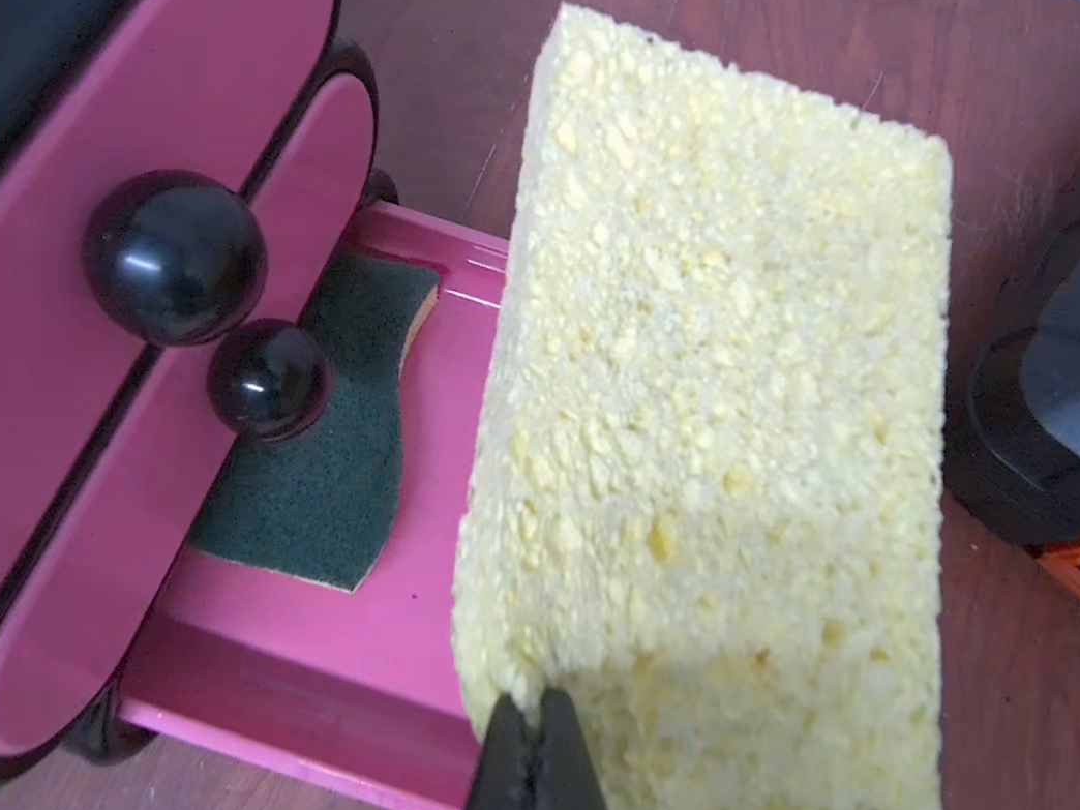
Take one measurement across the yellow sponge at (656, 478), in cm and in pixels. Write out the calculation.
Physical size ≈ 7.3 cm
Endpoints: (474, 473), (941, 486)
Apparent size = √((941 - 474)² + (486 - 473)²) = 467 px
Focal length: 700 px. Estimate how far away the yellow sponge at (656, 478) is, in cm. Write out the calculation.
Distance = focal length × physical size / apparent size = 700 × 7.3 / 467 = 10.9 cm
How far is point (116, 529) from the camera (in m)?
0.157
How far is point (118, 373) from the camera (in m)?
0.142
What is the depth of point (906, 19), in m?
0.394
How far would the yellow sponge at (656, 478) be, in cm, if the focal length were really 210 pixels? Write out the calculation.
Distance = focal length × physical size / apparent size = 210 × 7.3 / 467 = 3.3 cm
